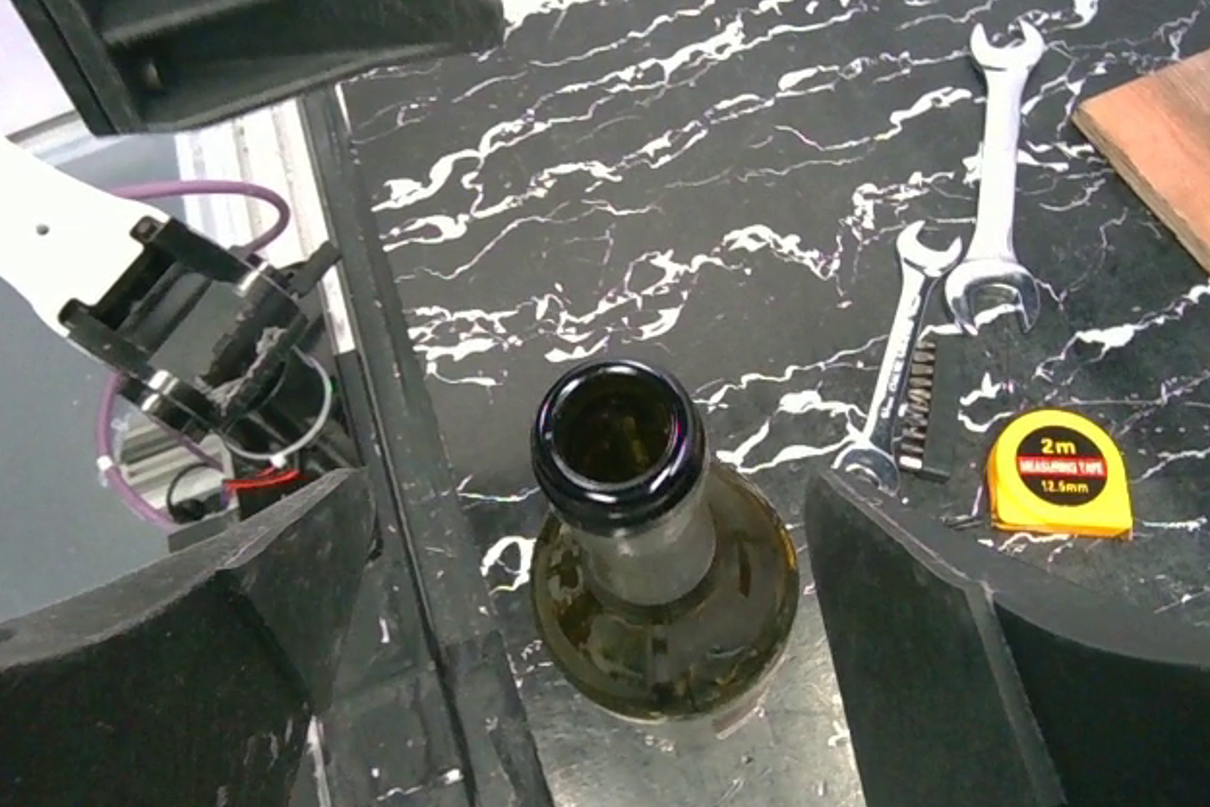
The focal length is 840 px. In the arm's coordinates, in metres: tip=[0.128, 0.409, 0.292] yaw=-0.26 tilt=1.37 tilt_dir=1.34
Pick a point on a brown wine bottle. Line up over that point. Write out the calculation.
Brown wine bottle: at (666, 585)
Going straight down, the gripper lands at: (553, 475)
Gap right in the image ≈ 0.017 m
Gap up in the image ≈ -0.011 m
Image right, in the arm's axes = (cos(yaw), sin(yaw)) = (cos(-0.26), sin(-0.26)) = (0.966, -0.257)
Image up, in the arm's axes = (-sin(yaw), cos(yaw)) = (0.257, 0.966)
Move = gap right · image right + gap up · image up = 0.017 · (0.966, -0.257) + (-0.011) · (0.257, 0.966) = (0.014, -0.015) m
Goal = tip + move = (0.128, 0.409) + (0.014, -0.015) = (0.142, 0.394) m
Length of the move = √(0.014² + (-0.015)²) = 0.021 m
Lined up before the move (within 0.02 m)? 0.021 ≥ 0.02, so no
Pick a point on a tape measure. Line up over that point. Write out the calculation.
Tape measure: at (1056, 475)
Going straight down, the gripper lands at: (553, 475)
Gap right in the image ≈ 0.188 m
Gap up in the image ≈ 0.085 m
Image right, in the arm's axes = (cos(yaw), sin(yaw)) = (cos(-0.26), sin(-0.26)) = (0.966, -0.257)
Image up, in the arm's axes = (-sin(yaw), cos(yaw)) = (0.257, 0.966)
Move = gap right · image right + gap up · image up = 0.188 · (0.966, -0.257) + 0.085 · (0.257, 0.966) = (0.203, 0.034) m
Goal = tip + move = (0.128, 0.409) + (0.203, 0.034) = (0.331, 0.443) m
Length of the move = √(0.203² + 0.034²) = 0.206 m
Lined up before the move (within 0.02 m)? 0.206 ≥ 0.02, so no
